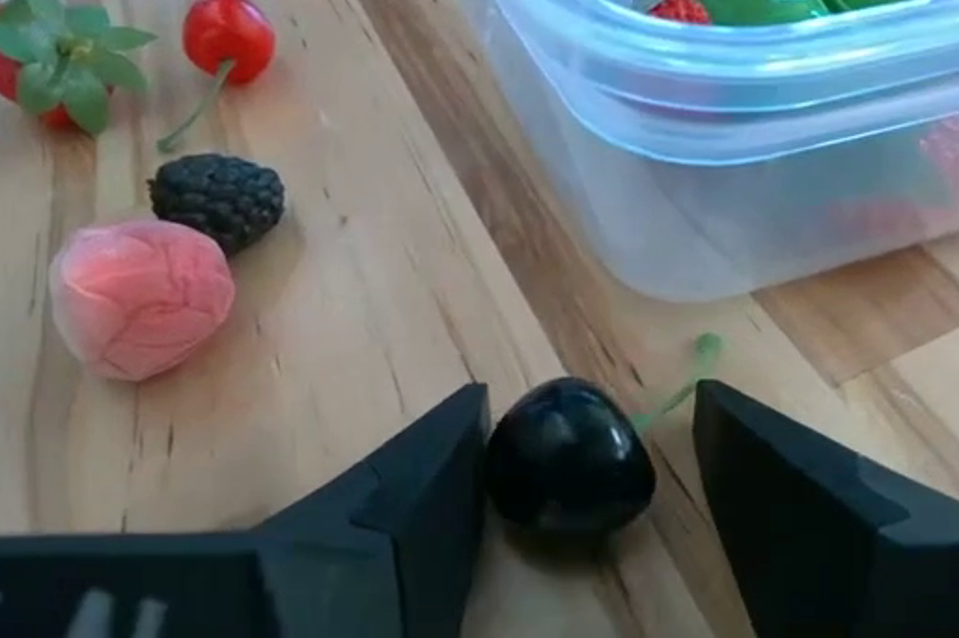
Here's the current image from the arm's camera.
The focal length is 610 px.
If a torch held at the camera lights two identical objects, which ends up lit more weakly, the dark cherry near (569, 456) or the red cherry near (226, 36)? -> the red cherry
To centre the strawberry near (47, 51) by trimming the frame, which side should I trim, right or left? -> right
Which direction, right or left, in the image should the blackberry be carried to place it onto the strawberry near (47, 51)? -> left
Which would survive longer if the image were gradually cropped from the right: the blackberry or the dark cherry near (569, 456)? -> the blackberry
If a torch held at the camera lights two identical objects, which ends up lit more weakly, the dark cherry near (569, 456) or the strawberry near (47, 51)? -> the strawberry
To centre the red cherry near (226, 36), which direction would be productive to pan, left or right? -> left
